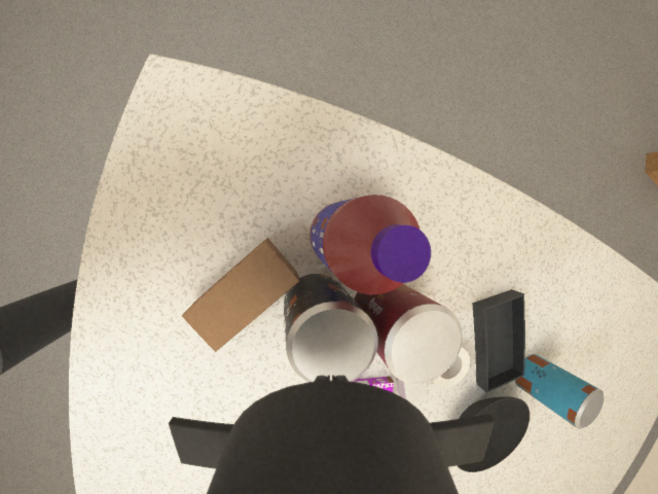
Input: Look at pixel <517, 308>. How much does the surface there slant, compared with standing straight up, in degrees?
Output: 2
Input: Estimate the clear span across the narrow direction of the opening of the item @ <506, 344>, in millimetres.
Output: 58
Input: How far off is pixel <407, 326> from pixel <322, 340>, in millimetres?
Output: 62
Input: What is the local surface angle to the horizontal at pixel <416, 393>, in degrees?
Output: 0
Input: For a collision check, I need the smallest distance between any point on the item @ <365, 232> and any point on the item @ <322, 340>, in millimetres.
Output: 10
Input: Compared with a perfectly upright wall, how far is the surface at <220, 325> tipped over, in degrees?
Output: 90
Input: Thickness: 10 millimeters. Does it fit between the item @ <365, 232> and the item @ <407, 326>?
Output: Yes.
